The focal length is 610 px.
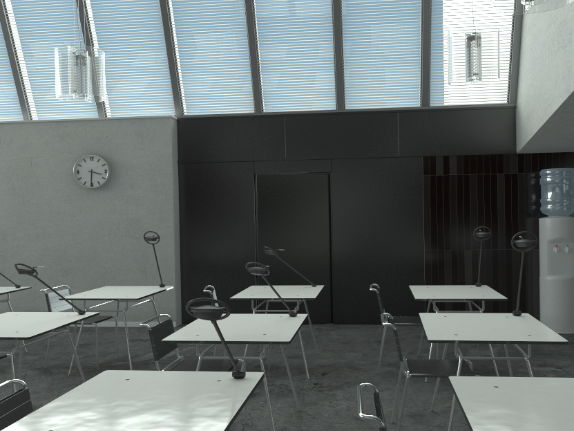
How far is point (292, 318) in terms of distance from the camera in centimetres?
392

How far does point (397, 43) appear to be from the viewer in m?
7.01

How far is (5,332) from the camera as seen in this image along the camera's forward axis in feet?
11.9

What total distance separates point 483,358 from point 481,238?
4009 millimetres

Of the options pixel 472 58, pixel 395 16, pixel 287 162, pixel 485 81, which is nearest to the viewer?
pixel 472 58

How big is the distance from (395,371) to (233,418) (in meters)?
3.33

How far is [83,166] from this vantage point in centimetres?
745

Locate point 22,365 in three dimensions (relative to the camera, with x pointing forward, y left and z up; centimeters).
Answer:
(559, 239, -136)

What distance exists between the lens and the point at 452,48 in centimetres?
432

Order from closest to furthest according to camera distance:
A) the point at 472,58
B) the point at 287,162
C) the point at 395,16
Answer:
1. the point at 472,58
2. the point at 395,16
3. the point at 287,162

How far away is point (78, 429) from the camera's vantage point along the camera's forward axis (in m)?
1.93

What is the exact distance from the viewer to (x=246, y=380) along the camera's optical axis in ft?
8.05

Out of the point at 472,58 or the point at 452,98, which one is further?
the point at 452,98

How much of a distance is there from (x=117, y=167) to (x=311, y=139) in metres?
2.37

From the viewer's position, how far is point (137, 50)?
7411 mm

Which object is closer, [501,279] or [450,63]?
[450,63]

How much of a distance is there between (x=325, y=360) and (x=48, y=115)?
4793 millimetres

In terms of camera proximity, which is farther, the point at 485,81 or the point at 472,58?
the point at 485,81

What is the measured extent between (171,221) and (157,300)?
3.20 ft

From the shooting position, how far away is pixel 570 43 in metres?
5.09

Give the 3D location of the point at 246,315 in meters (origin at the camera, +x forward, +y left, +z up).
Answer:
(4.06, 0.27, -0.66)

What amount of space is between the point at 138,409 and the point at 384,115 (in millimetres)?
5677

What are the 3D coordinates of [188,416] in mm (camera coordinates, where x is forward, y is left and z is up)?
(2031, 325, -666)
